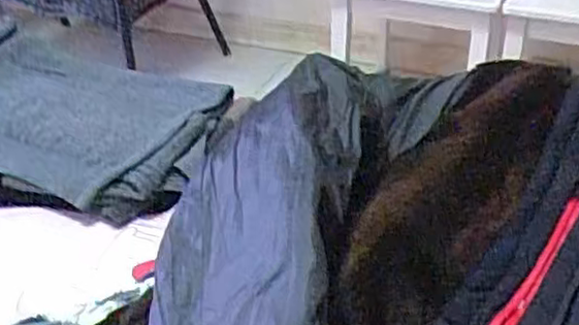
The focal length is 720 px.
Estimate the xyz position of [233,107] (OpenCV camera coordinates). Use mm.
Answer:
(-82, -81, 1076)

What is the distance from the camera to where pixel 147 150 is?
3.045ft

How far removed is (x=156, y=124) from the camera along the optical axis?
1002 mm

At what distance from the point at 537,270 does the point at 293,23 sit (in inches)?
90.36

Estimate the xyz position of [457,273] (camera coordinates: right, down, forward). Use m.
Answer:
(0.120, 0.079, 0.500)

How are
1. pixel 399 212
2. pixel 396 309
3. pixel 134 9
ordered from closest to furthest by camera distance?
pixel 396 309, pixel 399 212, pixel 134 9

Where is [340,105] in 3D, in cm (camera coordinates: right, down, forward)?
(4.1, -4.6, 57.8)

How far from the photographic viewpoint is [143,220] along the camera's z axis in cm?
90.9

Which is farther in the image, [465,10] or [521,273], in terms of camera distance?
[465,10]

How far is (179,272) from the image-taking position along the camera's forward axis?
533mm

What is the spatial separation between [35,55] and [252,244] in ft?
2.884

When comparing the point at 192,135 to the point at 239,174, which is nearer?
the point at 239,174

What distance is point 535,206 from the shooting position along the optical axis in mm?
539

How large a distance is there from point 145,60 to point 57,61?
1.240 meters

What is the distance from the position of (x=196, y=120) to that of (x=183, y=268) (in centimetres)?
50.7

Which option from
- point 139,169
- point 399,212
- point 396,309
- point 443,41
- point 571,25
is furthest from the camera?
point 443,41

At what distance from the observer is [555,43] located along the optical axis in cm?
179.7

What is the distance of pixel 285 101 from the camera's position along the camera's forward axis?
570mm

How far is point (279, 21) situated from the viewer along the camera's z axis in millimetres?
2793

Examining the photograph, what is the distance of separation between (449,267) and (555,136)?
0.173 m

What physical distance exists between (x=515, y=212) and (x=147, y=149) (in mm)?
530

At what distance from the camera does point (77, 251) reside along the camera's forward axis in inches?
35.60
